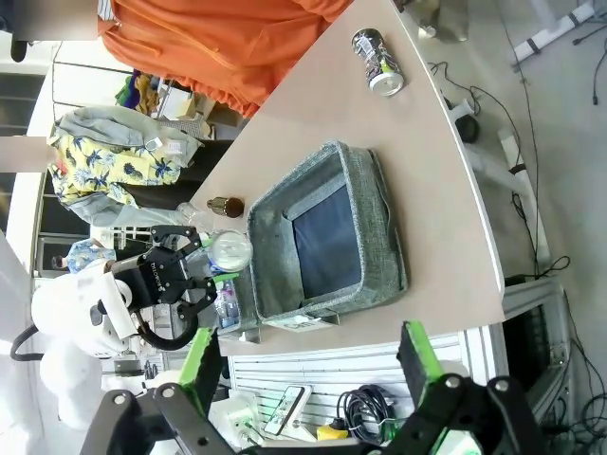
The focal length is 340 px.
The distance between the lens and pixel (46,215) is 5.27 m.
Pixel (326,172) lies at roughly 0.55 m from the camera.
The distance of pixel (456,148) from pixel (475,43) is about 1.23 m.
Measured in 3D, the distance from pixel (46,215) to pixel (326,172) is 6.89 m.
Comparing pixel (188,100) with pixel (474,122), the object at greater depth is pixel (188,100).
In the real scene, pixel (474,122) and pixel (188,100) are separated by 3.10 m, point to point.
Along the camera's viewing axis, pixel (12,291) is 3.74 m out.
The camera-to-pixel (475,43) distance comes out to 1.20 m.
